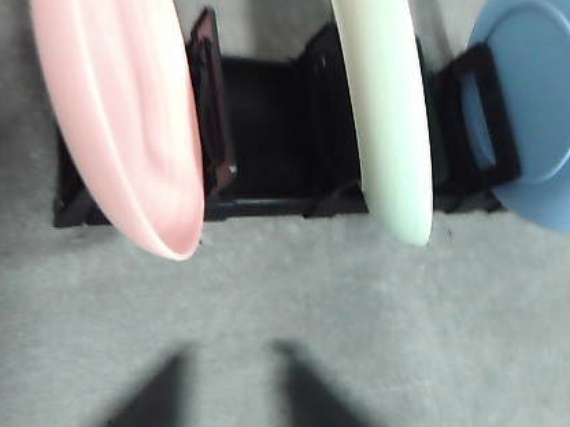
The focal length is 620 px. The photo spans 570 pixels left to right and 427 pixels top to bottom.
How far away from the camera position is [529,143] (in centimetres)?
43.3

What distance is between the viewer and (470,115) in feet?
1.571

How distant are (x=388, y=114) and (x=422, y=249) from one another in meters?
0.200

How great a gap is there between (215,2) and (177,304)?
22.6cm

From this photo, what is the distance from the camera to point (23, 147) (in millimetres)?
356

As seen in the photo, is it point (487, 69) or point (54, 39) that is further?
point (487, 69)

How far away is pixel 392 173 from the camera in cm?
31.7

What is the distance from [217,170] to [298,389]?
0.257 meters

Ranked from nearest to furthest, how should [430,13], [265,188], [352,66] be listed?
[352,66]
[265,188]
[430,13]

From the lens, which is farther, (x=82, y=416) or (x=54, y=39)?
(x=82, y=416)

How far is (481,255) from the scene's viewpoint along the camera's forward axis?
50.9 cm

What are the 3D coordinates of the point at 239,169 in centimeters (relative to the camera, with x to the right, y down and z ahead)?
(-3.1, -3.0, 41.4)

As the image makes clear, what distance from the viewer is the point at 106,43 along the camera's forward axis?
1.038ft

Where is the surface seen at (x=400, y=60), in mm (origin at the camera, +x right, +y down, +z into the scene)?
(53, -71, 295)

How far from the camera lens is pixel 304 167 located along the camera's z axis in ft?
1.426

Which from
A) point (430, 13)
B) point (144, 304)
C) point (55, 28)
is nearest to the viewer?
point (55, 28)

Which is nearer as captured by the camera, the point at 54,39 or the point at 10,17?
the point at 54,39

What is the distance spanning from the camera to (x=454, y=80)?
1.604 ft

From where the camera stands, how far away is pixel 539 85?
422 millimetres

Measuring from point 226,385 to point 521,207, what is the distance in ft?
0.777

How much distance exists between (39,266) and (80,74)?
16.6 centimetres

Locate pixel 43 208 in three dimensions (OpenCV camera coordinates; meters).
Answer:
(-0.140, -0.003, 0.352)

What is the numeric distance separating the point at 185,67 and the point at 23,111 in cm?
10.0
